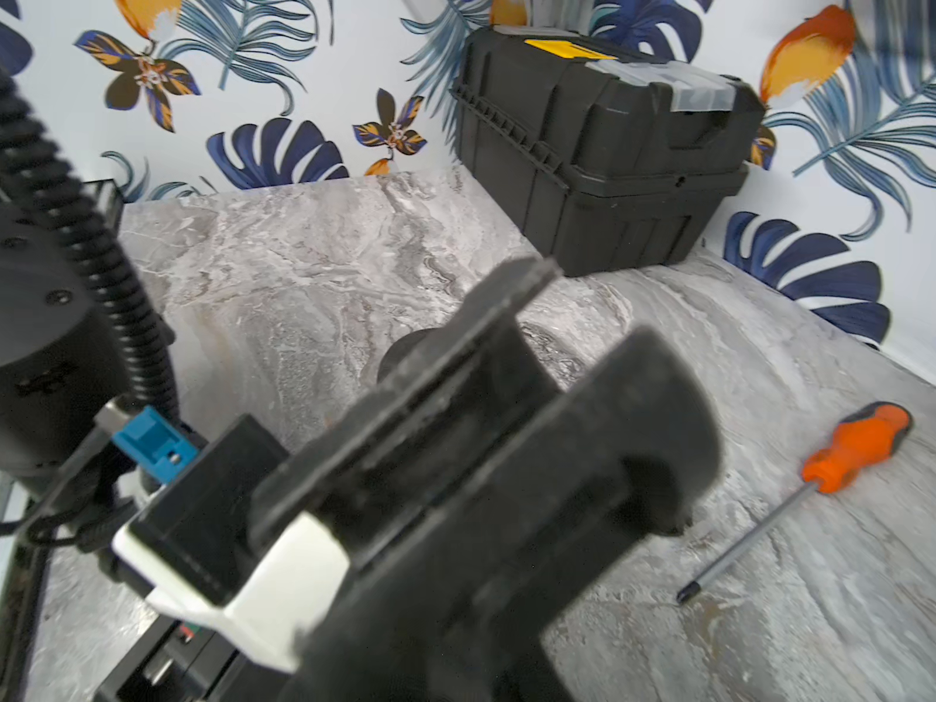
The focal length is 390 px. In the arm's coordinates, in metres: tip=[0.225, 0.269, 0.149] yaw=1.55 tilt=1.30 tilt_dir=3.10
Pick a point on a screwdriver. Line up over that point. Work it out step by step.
Screwdriver: at (867, 437)
Where the gripper would land: (406, 689)
Offset right in the picture ≈ 0.328 m
Offset up in the picture ≈ 0.137 m
Picture right, in the arm's axes = (cos(yaw), sin(yaw)) = (cos(1.55), sin(1.55)) = (0.021, 1.000)
Picture up, in the arm's axes = (-sin(yaw), cos(yaw)) = (-1.000, 0.021)
Move = offset right · picture right + offset up · picture up = 0.328 · (0.021, 1.000) + 0.137 · (-1.000, 0.021) = (-0.130, 0.331) m
Target = tip + move = (0.225, 0.269) + (-0.130, 0.331) = (0.095, 0.600) m
Length of the move = √((-0.130)² + 0.331²) = 0.356 m
Lined up already (within 0.02 m)? 0.356 ≥ 0.02, so no
